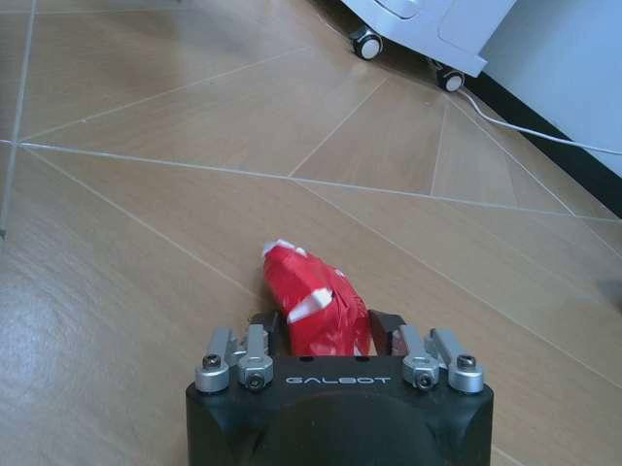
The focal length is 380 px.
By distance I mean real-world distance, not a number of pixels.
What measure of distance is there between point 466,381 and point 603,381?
1.025 ft

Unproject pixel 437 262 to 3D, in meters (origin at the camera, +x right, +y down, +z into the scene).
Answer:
(0.124, 0.025, 0.356)

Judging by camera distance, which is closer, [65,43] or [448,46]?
[65,43]

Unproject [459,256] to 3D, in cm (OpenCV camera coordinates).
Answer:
(15.4, 2.1, 38.2)

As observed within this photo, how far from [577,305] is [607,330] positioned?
0.124 ft

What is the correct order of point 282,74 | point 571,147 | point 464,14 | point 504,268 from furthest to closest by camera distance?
point 571,147, point 464,14, point 282,74, point 504,268

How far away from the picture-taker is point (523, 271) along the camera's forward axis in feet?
1.389

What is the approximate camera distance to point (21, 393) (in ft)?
0.479

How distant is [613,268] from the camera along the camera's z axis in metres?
0.567

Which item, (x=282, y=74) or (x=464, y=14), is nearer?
(x=282, y=74)

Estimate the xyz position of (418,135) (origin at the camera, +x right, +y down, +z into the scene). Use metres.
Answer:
(0.179, -0.161, 0.603)

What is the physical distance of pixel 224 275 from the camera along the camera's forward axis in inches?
9.14

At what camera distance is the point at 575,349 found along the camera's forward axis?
13.99 inches

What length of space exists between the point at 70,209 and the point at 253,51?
410 mm

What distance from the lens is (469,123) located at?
823 millimetres

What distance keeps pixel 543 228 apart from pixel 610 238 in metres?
0.236

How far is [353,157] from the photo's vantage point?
1.430 ft

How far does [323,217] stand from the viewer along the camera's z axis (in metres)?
0.324

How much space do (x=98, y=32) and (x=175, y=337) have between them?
0.347m

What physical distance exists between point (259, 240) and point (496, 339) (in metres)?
0.211

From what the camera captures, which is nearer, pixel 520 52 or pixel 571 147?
pixel 571 147

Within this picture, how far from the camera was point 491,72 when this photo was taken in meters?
1.069

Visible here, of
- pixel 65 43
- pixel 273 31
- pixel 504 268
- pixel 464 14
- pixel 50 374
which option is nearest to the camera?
pixel 50 374
